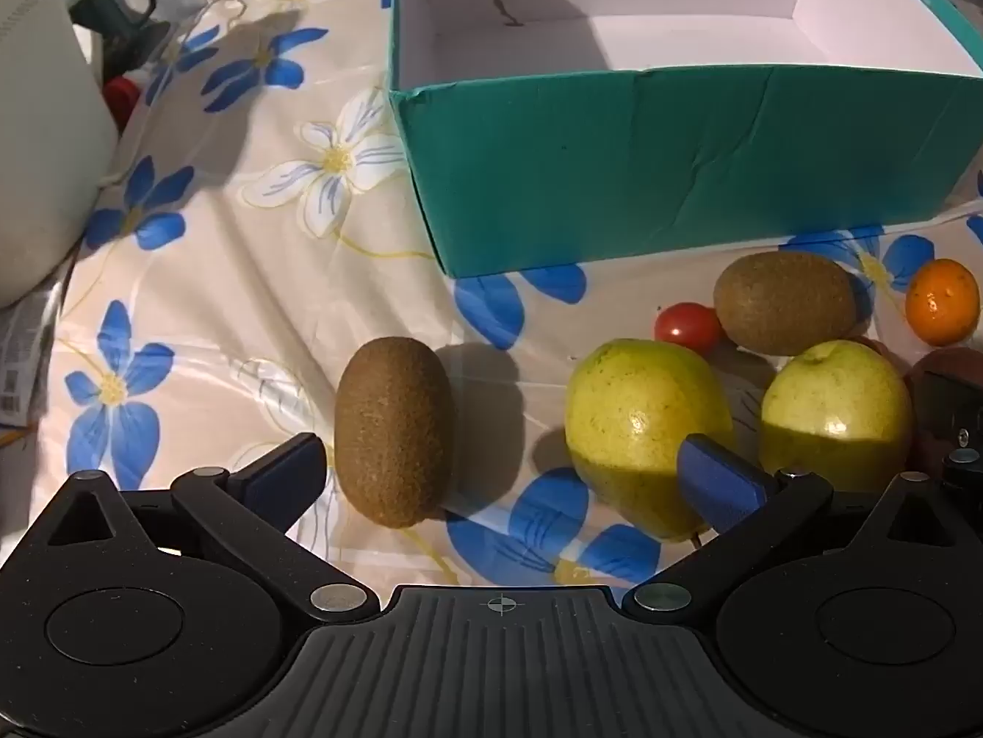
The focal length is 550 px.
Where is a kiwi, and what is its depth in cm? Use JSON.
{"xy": [396, 431], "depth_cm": 18.3}
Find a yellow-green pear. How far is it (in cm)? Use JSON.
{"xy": [646, 423], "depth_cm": 16.0}
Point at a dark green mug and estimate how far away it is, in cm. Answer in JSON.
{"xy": [120, 8], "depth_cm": 38.2}
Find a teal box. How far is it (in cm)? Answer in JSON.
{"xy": [646, 166], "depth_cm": 19.4}
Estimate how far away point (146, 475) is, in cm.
21.5
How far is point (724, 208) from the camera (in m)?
0.221
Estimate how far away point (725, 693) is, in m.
0.042
